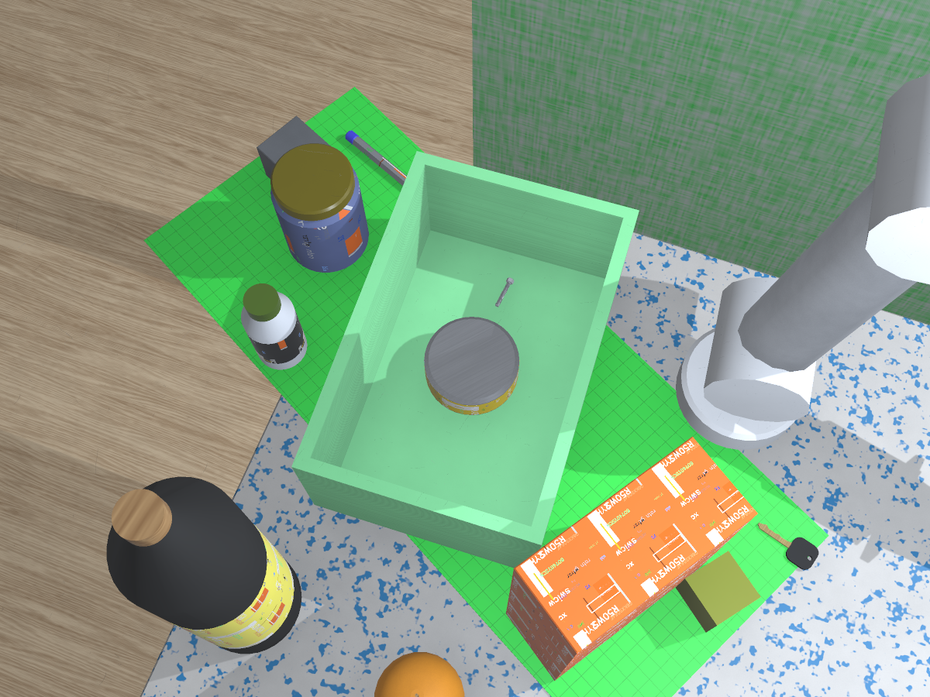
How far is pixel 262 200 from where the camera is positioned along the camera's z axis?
1020 millimetres

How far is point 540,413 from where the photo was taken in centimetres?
92.8

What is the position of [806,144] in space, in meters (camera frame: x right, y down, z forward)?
(0.400, -0.239, 1.202)

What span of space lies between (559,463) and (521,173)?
30.32 inches

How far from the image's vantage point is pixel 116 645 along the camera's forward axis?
5.660ft

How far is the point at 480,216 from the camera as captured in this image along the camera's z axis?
3.102ft

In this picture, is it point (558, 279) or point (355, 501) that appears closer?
point (355, 501)

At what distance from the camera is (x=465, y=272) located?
98.4 cm

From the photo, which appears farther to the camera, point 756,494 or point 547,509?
point 756,494

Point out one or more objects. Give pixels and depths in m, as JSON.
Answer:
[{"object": "bolt", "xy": [508, 283], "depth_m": 0.973}, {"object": "pencil", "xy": [376, 156], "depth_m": 1.026}]

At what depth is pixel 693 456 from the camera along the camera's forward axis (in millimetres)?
700

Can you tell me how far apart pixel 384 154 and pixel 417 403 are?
272mm

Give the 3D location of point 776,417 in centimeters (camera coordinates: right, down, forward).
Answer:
(25.6, 5.7, 84.6)

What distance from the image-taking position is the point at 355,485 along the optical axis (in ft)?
2.572

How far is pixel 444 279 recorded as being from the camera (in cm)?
98.1

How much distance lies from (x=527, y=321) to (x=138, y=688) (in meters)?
1.116

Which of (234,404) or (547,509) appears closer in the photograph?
(547,509)

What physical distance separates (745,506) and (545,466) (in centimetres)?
25.1
